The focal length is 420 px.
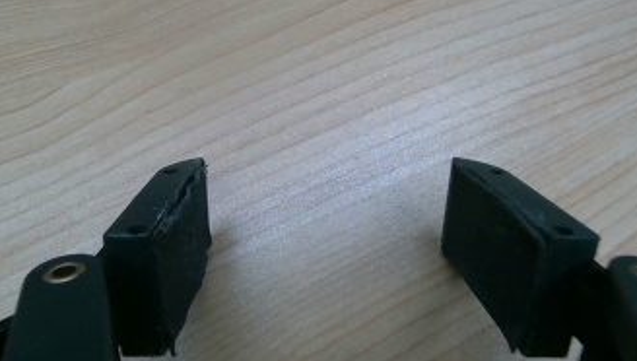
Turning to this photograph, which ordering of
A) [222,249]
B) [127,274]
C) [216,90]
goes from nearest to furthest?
[127,274]
[222,249]
[216,90]

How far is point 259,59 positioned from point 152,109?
0.126 ft

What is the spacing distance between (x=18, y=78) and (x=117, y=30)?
0.036 meters

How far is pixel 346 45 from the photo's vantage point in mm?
143

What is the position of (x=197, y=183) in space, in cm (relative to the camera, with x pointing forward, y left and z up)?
(8.4, 2.5, -0.1)

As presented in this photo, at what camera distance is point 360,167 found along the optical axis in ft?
0.394

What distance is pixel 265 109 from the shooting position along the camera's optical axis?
128mm

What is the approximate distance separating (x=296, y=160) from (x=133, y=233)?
62 mm

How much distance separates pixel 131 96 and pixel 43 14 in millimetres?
57

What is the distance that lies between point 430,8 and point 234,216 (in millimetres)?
104

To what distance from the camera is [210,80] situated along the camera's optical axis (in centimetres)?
13.3

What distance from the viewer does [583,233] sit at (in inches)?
2.60

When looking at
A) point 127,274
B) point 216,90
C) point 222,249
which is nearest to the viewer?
point 127,274

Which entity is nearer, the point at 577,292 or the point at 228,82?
the point at 577,292

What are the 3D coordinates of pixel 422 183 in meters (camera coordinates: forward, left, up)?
(0.119, -0.028, -0.001)

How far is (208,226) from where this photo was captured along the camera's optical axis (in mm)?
99

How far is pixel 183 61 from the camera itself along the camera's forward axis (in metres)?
0.137

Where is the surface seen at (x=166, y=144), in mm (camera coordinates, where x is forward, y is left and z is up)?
(121, 45, 11)

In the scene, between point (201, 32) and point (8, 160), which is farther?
point (201, 32)

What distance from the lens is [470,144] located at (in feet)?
0.412

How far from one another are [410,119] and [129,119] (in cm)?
8.6

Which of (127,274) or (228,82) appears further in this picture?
(228,82)

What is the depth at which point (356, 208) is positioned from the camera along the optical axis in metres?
0.114
